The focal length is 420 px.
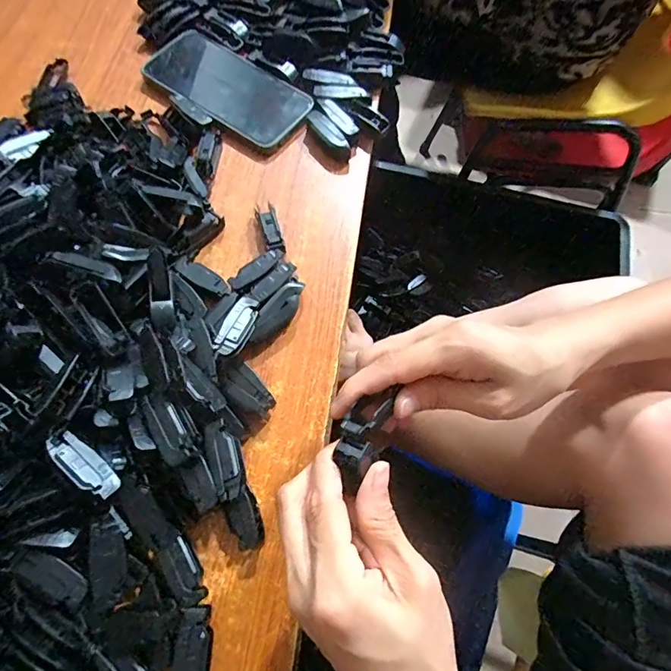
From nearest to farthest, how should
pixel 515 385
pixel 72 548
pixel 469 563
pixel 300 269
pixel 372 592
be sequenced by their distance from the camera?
1. pixel 372 592
2. pixel 515 385
3. pixel 72 548
4. pixel 300 269
5. pixel 469 563

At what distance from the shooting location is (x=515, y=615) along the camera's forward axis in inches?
19.40

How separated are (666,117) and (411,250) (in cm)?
42.7

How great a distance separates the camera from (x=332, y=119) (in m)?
0.39

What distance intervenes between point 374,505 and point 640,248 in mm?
1184

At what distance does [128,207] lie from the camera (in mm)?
323

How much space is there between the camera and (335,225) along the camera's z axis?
0.37 m

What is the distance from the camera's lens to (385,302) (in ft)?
2.56

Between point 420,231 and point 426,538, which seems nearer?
point 426,538

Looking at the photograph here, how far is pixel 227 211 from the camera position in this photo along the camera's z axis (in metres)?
0.37

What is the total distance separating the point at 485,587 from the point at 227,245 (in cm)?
48.9

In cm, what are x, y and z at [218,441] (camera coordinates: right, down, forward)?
(-7.2, 6.6, 26.4)

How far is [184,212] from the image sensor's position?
0.34 metres

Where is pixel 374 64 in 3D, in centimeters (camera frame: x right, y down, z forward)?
(3.9, -26.9, 42.1)

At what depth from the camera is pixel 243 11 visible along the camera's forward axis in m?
0.44

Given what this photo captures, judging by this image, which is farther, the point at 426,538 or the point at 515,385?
the point at 426,538

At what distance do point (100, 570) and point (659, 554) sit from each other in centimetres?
32.6

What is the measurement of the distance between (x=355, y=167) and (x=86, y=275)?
0.24 m

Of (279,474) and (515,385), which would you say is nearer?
(515,385)

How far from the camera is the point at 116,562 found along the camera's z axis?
24.5 cm

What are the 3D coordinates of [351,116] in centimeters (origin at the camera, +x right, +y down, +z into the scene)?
(1.4, -20.3, 39.3)

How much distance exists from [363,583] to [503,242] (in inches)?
29.34

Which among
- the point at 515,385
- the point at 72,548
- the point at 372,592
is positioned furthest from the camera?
the point at 72,548
